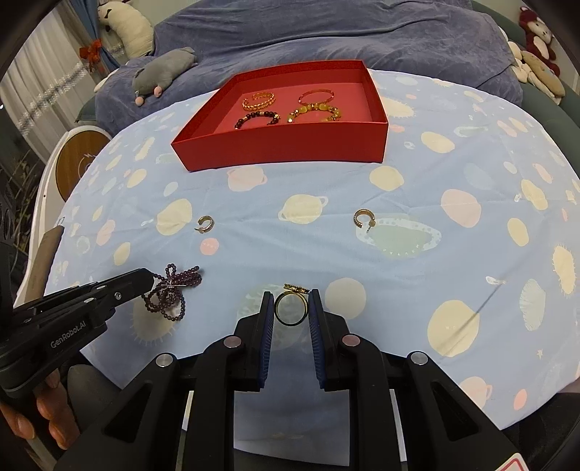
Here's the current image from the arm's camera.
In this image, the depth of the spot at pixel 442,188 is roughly 18cm.
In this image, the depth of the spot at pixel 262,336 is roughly 8cm.
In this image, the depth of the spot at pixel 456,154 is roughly 20cm.
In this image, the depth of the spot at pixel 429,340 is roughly 12cm.
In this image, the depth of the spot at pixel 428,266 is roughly 15cm.
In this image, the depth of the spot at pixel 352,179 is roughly 21cm.
